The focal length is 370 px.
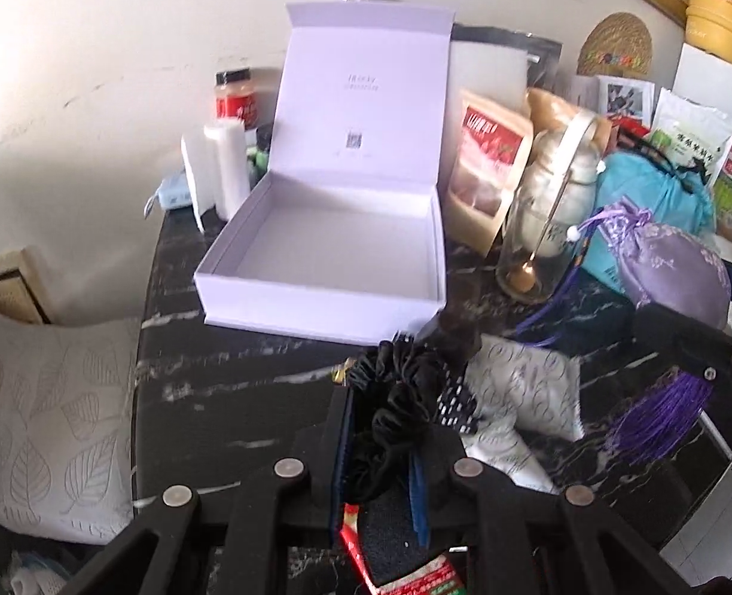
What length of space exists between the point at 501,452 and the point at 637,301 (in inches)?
5.47

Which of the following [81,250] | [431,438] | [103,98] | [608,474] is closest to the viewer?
[431,438]

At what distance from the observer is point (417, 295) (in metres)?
0.38

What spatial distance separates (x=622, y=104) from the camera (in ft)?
1.84

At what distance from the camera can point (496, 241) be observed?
1.502 feet

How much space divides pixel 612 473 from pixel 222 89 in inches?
28.59

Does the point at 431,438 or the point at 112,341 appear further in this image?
the point at 112,341

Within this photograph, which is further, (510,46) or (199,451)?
(510,46)

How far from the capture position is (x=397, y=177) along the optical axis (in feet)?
1.51

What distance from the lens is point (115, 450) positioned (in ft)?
1.62

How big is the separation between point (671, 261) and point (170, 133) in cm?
73.0

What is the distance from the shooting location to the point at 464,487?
72mm

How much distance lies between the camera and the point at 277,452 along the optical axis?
258 millimetres

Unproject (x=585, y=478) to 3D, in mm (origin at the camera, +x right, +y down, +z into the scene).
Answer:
(183, 153, 241)

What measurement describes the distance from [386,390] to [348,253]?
13.06 inches

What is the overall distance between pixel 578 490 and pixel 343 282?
0.34 meters

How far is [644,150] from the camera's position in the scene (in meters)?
0.32

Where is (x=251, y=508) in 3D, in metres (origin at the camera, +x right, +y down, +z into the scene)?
(-0.024, 0.043, 0.064)

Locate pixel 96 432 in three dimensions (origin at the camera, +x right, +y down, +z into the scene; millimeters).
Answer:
(-496, 247, 507)

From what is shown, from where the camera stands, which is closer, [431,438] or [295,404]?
[431,438]

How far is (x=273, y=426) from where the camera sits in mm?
275

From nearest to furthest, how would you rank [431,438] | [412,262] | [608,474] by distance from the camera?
[431,438], [608,474], [412,262]

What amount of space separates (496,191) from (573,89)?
1.185 ft
